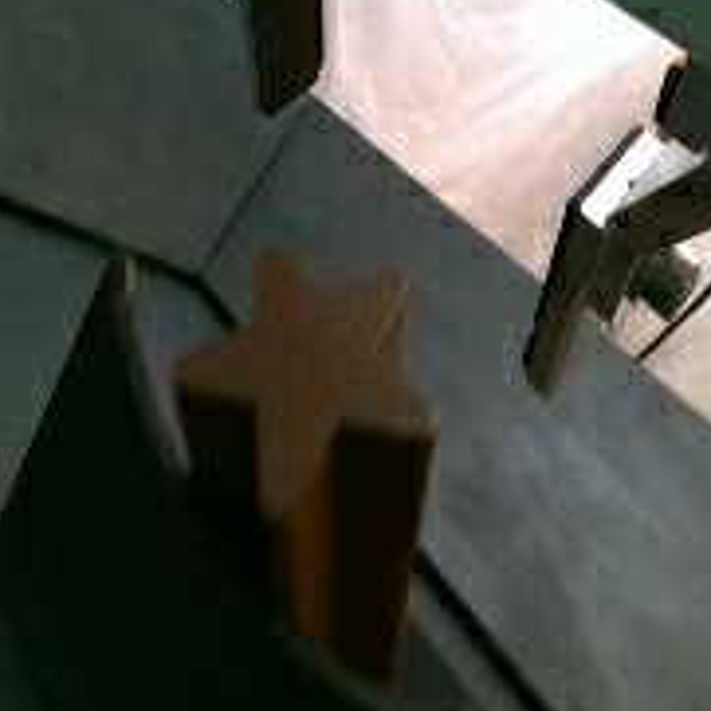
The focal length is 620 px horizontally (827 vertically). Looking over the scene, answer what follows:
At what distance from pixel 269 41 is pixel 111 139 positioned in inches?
11.73

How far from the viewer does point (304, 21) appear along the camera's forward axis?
148 millimetres

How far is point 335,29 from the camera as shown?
70.7 centimetres

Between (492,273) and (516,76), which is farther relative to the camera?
(516,76)

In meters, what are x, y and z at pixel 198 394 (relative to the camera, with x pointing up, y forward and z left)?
(-0.006, 0.123, 0.031)

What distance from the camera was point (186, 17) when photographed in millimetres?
468

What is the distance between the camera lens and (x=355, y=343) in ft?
0.421

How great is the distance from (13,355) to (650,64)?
1.714ft

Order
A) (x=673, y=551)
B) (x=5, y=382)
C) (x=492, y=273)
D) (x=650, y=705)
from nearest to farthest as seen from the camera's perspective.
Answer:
(x=5, y=382), (x=650, y=705), (x=673, y=551), (x=492, y=273)

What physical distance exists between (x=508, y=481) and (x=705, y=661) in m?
0.121

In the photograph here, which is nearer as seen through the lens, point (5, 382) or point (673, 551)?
point (5, 382)

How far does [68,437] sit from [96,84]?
0.294 meters

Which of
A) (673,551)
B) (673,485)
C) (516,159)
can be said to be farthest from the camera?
(516,159)

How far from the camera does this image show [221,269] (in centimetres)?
46.6

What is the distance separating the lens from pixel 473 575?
1.106 feet

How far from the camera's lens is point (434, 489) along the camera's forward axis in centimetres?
37.3

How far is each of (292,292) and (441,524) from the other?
0.791ft

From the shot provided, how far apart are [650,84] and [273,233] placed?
34.2 cm

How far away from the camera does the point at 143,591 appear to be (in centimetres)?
13.9

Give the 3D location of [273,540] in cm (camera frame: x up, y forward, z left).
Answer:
(-2.5, 11.2, 1.5)

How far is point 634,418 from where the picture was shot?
1.306ft

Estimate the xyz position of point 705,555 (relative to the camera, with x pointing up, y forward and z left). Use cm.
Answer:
(-8.6, 34.7, -19.9)

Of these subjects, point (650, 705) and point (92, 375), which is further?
point (650, 705)
